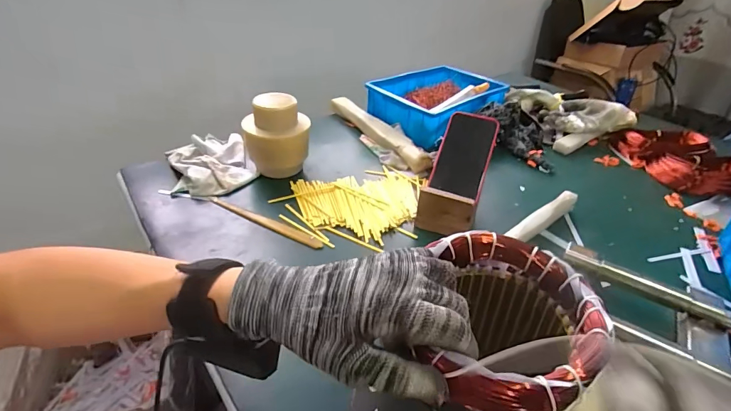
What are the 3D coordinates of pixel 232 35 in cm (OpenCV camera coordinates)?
(-42.7, -54.6, 127.2)

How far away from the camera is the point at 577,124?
82.9 cm

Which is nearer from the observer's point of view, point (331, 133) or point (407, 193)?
point (407, 193)

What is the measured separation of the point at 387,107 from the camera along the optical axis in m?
0.81

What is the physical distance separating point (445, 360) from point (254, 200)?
461mm

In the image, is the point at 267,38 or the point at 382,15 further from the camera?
the point at 382,15

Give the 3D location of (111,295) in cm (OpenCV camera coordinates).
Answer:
(-17.2, 6.1, 26.9)

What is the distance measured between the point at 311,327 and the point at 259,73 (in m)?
1.35

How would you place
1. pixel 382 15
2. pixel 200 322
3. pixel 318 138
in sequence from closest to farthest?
pixel 200 322 → pixel 318 138 → pixel 382 15

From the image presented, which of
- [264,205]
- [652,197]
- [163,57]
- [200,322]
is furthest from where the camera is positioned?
[163,57]

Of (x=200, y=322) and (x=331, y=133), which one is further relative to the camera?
(x=331, y=133)

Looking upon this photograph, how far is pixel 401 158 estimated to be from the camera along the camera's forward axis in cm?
72.9

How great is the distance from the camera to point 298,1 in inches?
48.06

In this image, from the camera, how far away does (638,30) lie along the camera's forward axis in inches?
65.47

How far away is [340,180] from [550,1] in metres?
1.55

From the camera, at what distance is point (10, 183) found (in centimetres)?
135.4

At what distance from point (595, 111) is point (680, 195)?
26.3 cm

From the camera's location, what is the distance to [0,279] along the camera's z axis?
0.27m

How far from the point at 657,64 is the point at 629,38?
0.530 feet

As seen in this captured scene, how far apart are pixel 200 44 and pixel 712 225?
1372mm

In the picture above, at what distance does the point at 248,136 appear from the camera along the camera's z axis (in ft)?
2.02

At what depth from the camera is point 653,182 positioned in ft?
2.40

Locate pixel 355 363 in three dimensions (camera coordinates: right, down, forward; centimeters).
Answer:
(-0.5, 9.0, 22.5)
